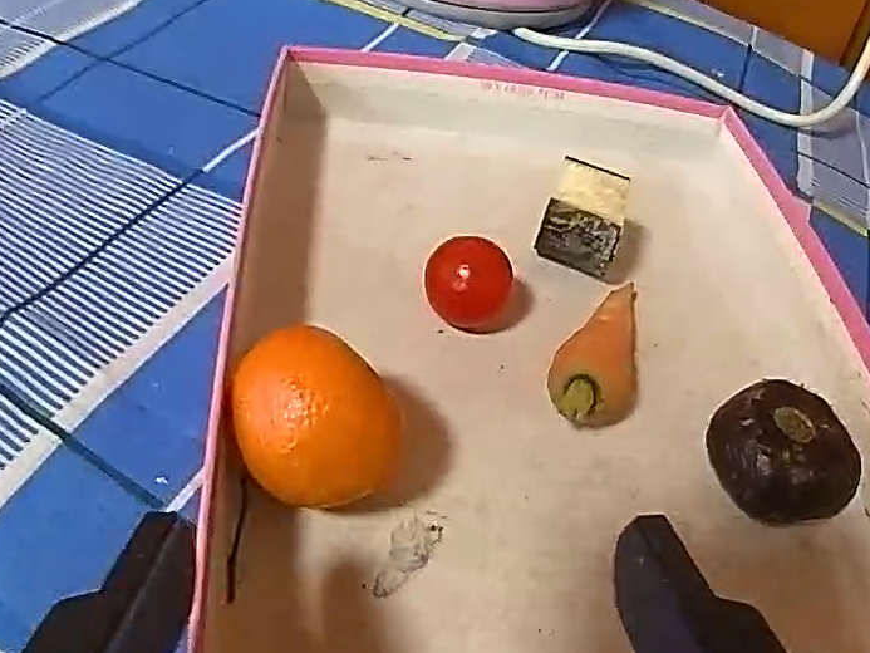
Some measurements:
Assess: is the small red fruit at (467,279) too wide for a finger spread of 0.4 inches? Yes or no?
Yes
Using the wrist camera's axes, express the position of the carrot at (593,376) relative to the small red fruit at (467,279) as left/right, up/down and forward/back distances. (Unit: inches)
Right by 1.2 inches, then down by 1.0 inches, then back by 0.7 inches
